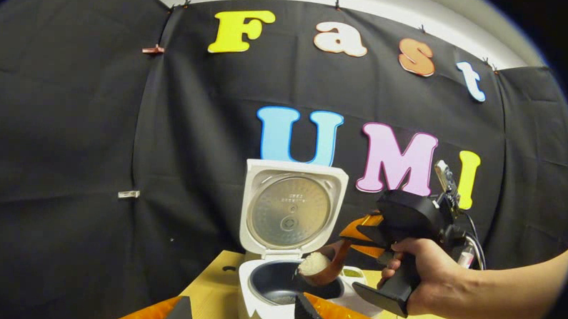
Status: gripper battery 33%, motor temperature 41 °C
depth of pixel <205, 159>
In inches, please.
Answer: 34 inches.
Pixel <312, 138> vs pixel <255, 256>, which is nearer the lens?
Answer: Pixel <255, 256>.
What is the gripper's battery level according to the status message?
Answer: 33%
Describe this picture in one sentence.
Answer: A hand holding a black and orange gripper moves a bowl-like item over an open white rice cooker, in front of a black cloth with colourful letters on it.
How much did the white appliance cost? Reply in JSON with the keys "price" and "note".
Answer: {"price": null, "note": "The price can't be told from the photo."}
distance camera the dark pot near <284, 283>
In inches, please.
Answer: 20 inches.
